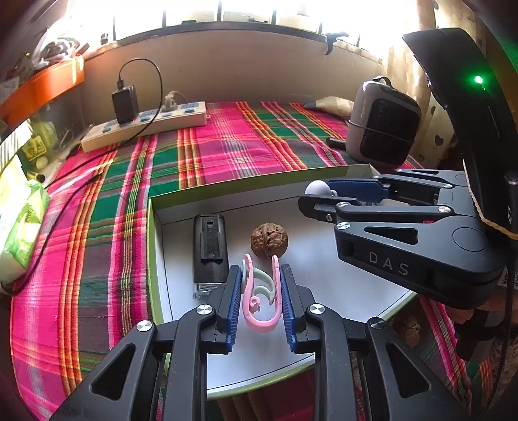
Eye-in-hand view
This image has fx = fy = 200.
Taking depth into account, the pink clip seen at (251,303) and the brown wrinkled walnut seen at (268,240) are 2.0 in apart.
The brown wrinkled walnut seen at (268,240) has a width of 1.1 in.
